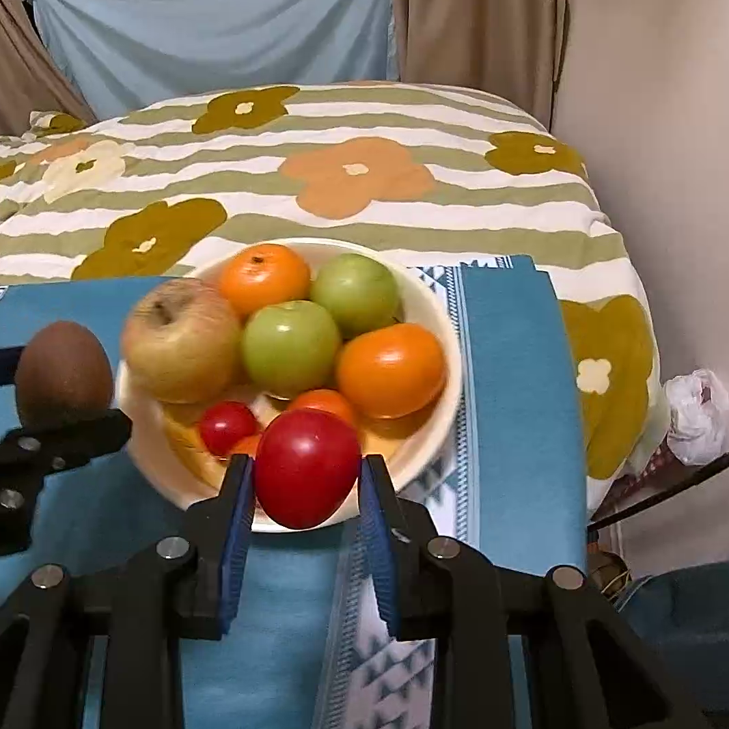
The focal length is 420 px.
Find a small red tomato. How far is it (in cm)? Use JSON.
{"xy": [308, 452], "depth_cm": 11.4}
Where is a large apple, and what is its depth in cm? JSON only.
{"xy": [179, 338], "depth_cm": 20.9}
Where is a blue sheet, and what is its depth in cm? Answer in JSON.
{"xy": [293, 2], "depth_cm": 100.1}
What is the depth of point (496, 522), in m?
0.195
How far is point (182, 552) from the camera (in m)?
0.072
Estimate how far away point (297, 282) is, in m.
0.252
